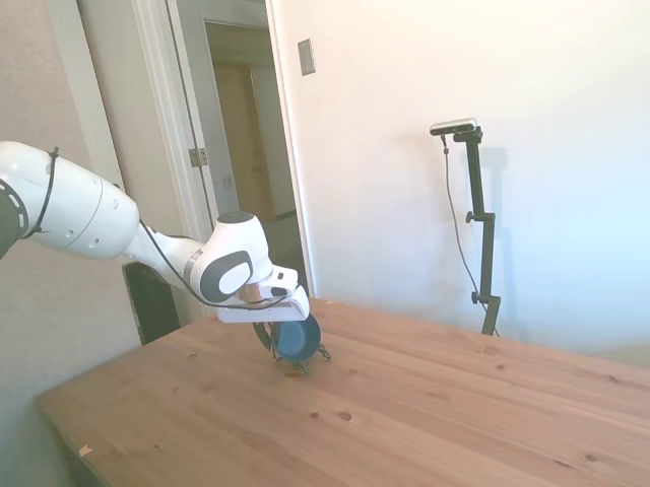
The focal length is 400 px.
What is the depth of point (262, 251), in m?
0.762
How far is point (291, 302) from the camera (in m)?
0.822
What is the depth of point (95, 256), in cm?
52.8
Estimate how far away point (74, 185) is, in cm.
47.5
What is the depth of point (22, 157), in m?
0.439
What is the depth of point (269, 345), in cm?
90.9
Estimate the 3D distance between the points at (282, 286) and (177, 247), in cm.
21.1
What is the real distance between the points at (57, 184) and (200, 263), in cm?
26.3
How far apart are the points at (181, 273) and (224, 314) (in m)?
0.190
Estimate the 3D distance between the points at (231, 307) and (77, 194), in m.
0.432
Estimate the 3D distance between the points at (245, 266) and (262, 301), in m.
0.127
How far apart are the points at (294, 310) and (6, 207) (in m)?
0.539
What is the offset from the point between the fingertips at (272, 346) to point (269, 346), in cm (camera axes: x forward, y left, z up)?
-1.5, 0.5, 0.4
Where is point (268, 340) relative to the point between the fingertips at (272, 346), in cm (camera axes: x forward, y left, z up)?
-1.9, 0.7, 1.9
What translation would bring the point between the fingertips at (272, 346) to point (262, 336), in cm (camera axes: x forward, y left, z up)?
-3.0, 1.9, 3.0
